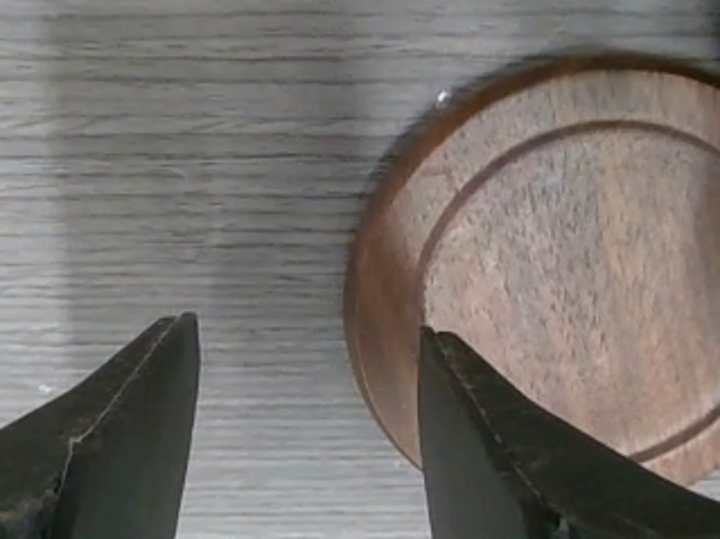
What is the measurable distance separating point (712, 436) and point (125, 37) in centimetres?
13.2

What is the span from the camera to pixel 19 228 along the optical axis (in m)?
0.154

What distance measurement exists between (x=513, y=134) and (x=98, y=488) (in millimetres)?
96

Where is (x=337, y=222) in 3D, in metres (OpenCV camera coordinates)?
(-0.004, -0.009, 0.159)

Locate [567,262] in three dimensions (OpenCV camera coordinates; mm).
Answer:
(38, -1, 163)

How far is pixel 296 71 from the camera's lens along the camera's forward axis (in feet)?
0.490

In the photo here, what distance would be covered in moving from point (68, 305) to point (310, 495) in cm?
6.1

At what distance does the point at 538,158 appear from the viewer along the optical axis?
155mm

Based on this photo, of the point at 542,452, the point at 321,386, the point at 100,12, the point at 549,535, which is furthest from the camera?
the point at 321,386

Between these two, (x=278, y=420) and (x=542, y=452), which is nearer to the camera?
(x=542, y=452)

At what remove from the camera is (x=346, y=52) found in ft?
0.489

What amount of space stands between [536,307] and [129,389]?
8.3 centimetres

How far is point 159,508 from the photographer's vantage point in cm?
11.7

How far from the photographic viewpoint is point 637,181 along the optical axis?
15.6cm

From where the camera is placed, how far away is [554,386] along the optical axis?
17.0cm

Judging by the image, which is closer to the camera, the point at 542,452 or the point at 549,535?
the point at 549,535

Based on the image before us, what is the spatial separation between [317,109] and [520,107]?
35mm

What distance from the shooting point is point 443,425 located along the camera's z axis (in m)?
0.117

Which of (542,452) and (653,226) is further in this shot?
(653,226)

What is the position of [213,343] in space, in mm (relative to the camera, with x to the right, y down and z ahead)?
(-28, 14, 165)

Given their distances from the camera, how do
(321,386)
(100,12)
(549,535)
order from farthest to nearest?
(321,386)
(100,12)
(549,535)

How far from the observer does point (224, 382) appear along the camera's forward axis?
168 millimetres
